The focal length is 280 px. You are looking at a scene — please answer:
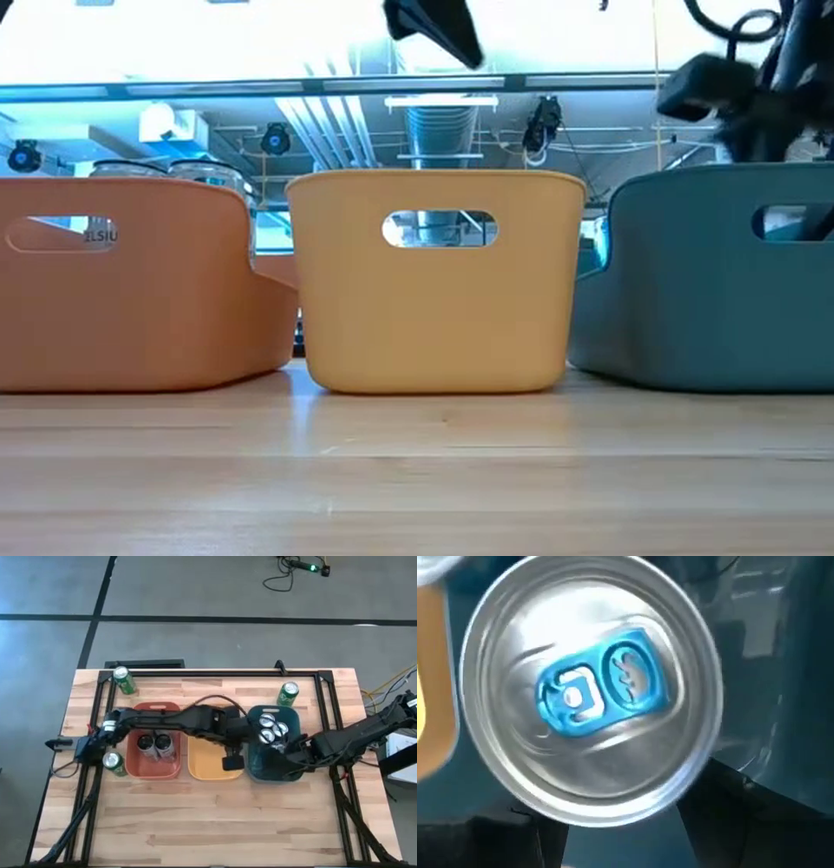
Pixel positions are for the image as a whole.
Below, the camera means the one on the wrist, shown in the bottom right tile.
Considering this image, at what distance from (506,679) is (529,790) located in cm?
2.6

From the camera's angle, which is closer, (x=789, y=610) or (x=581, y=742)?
(x=581, y=742)

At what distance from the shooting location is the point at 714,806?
75 millimetres

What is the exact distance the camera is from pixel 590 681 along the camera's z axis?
6.2 centimetres

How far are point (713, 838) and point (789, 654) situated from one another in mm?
112

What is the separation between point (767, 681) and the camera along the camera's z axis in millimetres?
153

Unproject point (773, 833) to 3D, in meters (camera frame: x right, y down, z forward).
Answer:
(0.028, 0.023, 0.055)

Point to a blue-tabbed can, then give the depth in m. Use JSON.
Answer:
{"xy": [590, 694], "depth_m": 0.063}

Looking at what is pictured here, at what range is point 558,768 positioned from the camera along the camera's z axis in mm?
65

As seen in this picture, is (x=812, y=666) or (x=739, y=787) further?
(x=812, y=666)

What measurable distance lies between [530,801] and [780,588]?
151 millimetres

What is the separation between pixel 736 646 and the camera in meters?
0.154

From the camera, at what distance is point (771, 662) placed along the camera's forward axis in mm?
151

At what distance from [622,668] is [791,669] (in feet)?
0.396

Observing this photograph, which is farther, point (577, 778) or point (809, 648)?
point (809, 648)

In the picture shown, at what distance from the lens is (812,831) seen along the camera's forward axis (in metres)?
0.047

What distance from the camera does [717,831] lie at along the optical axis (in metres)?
0.075

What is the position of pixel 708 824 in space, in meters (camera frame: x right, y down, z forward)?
(0.022, 0.031, 0.079)
